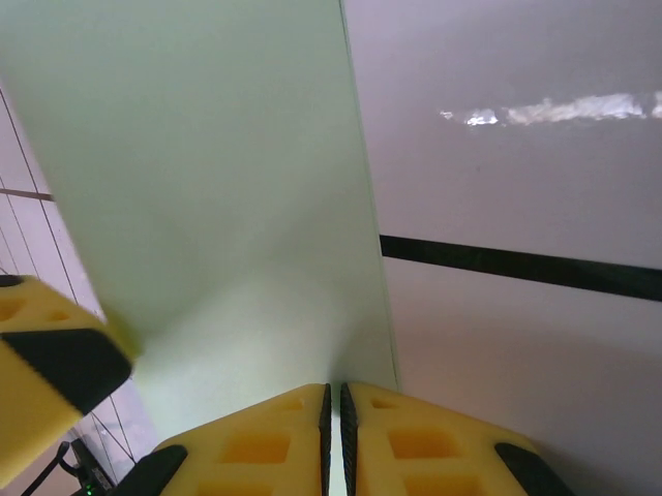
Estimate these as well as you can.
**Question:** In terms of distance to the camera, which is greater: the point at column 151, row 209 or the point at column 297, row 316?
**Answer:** point at column 151, row 209

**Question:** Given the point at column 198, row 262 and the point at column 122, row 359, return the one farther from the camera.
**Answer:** point at column 198, row 262

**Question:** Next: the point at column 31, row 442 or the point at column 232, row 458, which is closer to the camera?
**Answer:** point at column 232, row 458

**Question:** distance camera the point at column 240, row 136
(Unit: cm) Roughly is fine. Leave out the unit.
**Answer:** 9

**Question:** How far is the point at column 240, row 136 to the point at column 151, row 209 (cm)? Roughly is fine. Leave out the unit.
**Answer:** 6

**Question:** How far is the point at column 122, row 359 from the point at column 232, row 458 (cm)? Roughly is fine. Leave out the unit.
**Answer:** 4

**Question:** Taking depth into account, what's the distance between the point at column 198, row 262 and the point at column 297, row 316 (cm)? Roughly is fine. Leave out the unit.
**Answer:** 4

